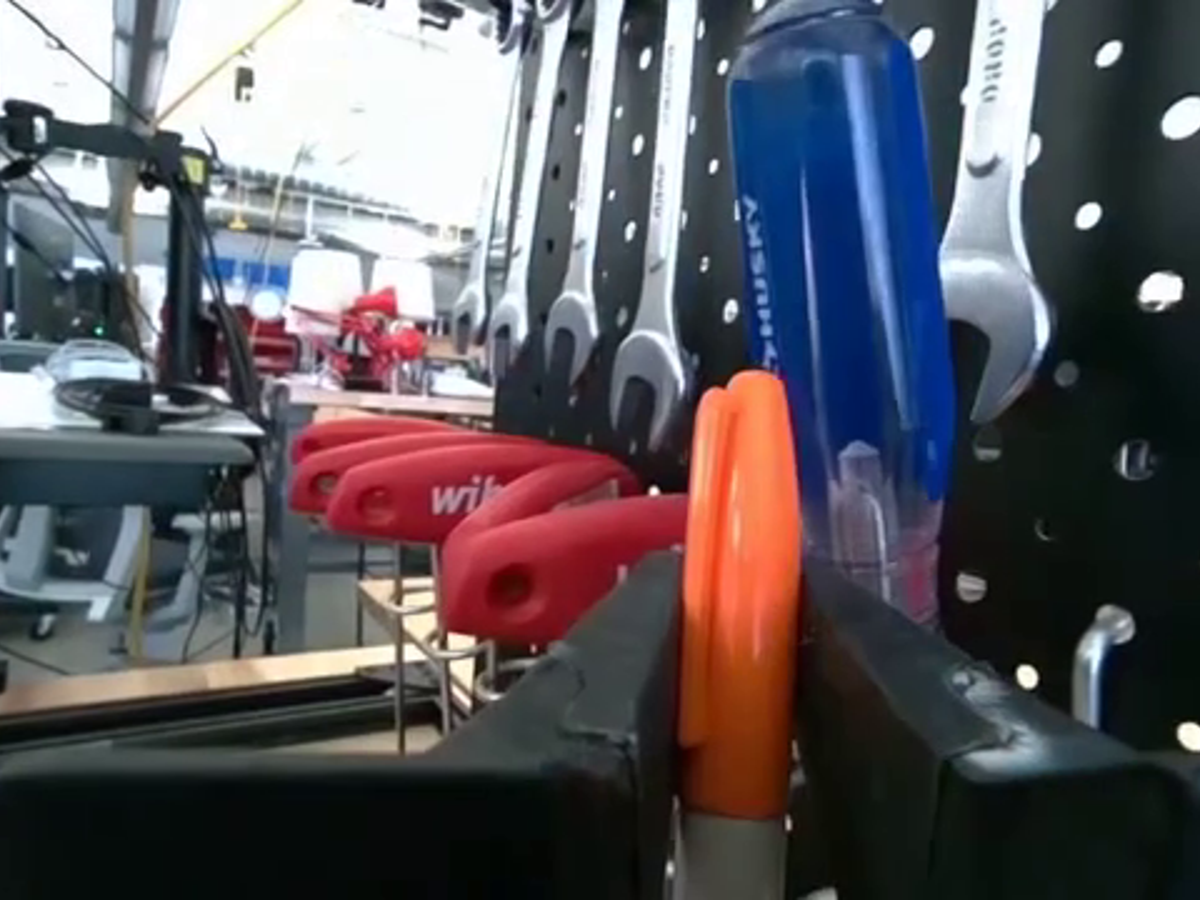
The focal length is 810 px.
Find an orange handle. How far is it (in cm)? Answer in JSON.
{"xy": [741, 628], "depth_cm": 8.9}
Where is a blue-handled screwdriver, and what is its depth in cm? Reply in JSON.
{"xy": [848, 278], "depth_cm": 10.8}
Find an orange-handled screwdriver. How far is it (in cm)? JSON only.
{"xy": [741, 528], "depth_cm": 9.1}
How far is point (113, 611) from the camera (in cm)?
211.3
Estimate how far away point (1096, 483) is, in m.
0.125
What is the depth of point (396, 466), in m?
0.203
